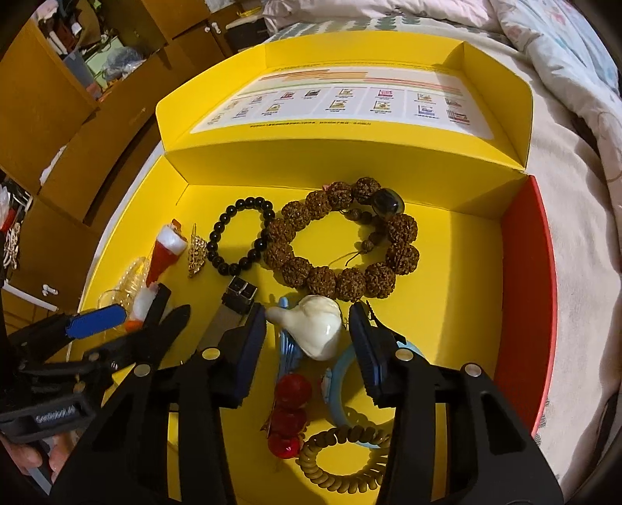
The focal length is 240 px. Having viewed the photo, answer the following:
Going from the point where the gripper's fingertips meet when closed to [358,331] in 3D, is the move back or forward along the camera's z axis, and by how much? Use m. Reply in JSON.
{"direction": "back", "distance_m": 0.034}

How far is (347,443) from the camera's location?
102 millimetres

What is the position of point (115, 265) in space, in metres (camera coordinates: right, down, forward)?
(-0.193, 0.016, 0.186)

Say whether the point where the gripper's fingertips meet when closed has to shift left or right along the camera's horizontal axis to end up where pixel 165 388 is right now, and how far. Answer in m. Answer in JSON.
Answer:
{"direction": "left", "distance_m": 0.047}

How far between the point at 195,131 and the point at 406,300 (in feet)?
0.836

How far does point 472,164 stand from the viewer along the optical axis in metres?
0.117

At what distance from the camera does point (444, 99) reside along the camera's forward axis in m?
0.159

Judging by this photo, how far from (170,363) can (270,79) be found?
0.355 meters

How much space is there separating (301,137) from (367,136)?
0.151 ft

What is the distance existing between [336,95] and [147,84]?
3.070 ft

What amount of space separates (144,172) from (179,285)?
259 mm

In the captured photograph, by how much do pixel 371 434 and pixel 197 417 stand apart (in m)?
0.083

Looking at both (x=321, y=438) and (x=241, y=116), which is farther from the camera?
(x=241, y=116)

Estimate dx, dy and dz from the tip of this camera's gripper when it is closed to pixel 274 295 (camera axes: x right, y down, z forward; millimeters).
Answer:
(-23, -6, 30)

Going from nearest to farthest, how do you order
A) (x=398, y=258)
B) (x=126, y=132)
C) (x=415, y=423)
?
(x=415, y=423)
(x=398, y=258)
(x=126, y=132)

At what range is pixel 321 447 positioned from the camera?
0.090 m

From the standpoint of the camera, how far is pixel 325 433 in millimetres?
93

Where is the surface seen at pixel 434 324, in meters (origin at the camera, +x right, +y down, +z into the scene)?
(0.075, 0.045, 0.124)

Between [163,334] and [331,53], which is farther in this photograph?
[331,53]

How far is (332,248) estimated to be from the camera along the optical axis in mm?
166

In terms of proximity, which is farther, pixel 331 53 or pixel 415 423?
pixel 331 53

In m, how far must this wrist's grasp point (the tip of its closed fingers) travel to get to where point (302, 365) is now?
0.032

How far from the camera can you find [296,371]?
0.415 ft

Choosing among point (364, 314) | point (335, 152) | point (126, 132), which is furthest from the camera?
point (126, 132)

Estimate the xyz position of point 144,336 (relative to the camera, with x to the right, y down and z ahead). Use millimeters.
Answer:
(-93, 50, 108)

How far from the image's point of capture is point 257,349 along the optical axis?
90 mm

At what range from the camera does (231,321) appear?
0.152 metres
